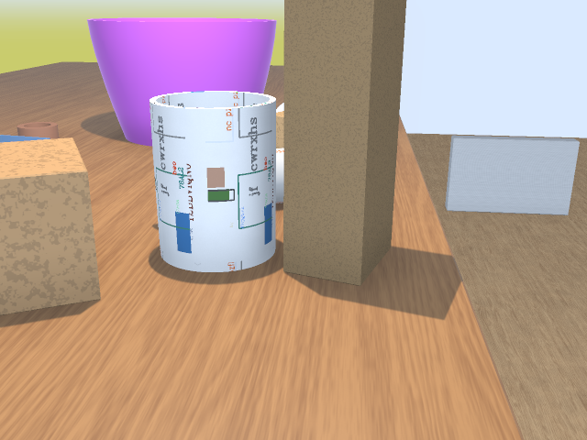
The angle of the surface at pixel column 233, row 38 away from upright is 7 degrees.
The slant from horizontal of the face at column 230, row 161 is 90 degrees.
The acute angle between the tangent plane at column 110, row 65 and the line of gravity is 12 degrees.
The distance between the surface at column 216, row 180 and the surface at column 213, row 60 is 358 millimetres.
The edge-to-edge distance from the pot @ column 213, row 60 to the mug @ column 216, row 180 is 253 millimetres.
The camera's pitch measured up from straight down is 71 degrees.
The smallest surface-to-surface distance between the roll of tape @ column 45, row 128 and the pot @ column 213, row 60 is 73 millimetres.
